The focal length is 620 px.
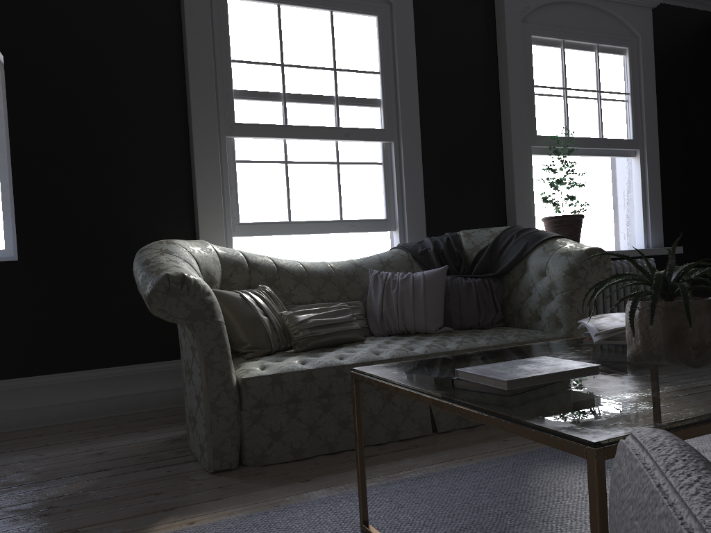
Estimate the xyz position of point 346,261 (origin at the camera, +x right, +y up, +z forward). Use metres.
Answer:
(-0.07, 0.12, 4.33)

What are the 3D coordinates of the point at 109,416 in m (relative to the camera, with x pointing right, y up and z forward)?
(-1.66, -0.93, 4.14)

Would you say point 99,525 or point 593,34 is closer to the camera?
point 99,525

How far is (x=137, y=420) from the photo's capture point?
3987mm

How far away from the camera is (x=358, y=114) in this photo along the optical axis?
192 inches

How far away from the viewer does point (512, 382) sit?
1483mm

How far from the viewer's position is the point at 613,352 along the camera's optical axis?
2.11m

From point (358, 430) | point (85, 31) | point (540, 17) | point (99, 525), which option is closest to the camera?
point (358, 430)

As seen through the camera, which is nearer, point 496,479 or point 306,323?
point 496,479

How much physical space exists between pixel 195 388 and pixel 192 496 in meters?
0.54

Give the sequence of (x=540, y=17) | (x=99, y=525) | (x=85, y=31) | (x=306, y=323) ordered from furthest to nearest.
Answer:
(x=540, y=17) > (x=85, y=31) > (x=306, y=323) > (x=99, y=525)

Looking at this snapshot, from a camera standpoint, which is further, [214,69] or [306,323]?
[214,69]

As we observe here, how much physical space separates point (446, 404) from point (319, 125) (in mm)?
3542

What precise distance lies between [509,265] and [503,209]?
156cm

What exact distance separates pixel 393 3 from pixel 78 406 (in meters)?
3.84

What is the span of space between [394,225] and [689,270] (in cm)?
329

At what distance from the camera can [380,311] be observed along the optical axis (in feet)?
13.1

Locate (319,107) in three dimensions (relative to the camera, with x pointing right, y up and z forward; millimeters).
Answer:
(-275, 1322, 4741)

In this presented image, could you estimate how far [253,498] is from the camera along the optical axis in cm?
249

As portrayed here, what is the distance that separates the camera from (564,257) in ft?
12.6

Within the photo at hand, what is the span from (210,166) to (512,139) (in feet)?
8.79

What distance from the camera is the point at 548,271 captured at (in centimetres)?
390

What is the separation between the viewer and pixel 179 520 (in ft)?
7.60
